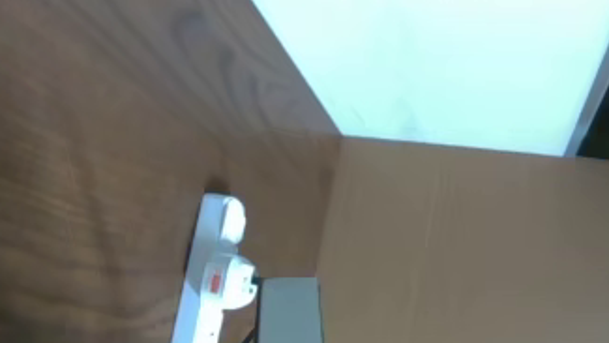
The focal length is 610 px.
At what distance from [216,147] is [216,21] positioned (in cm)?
12.2

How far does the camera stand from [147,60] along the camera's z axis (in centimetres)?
49.2

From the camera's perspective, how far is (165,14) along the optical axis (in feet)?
1.68

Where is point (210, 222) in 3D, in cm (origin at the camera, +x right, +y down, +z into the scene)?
(-9.1, 5.0, 59.4)

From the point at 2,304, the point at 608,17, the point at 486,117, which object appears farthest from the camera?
the point at 486,117

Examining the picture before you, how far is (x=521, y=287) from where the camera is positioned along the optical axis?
2.893ft

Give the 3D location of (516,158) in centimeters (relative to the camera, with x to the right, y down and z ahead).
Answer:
(32.7, -1.9, 94.3)

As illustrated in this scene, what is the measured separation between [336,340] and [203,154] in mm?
466

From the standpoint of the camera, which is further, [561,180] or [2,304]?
[561,180]

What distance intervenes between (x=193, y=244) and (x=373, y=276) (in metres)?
0.43

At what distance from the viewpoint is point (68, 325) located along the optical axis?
1.412ft

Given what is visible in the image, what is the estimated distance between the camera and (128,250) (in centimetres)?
49.4

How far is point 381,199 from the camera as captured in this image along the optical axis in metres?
0.99

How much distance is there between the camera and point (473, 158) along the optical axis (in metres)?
0.96

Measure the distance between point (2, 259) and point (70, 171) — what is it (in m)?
0.08

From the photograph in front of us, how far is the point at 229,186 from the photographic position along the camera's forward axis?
0.67 metres

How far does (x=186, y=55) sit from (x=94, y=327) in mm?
246

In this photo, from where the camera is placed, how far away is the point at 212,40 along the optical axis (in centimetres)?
59.4

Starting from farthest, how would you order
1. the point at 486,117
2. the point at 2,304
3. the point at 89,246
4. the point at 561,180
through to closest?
1. the point at 561,180
2. the point at 486,117
3. the point at 89,246
4. the point at 2,304

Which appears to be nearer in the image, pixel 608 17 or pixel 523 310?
pixel 608 17

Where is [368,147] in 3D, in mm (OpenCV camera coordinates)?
(106, -39, 1027)

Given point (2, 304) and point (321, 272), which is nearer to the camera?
point (2, 304)

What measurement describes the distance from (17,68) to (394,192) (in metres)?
0.70
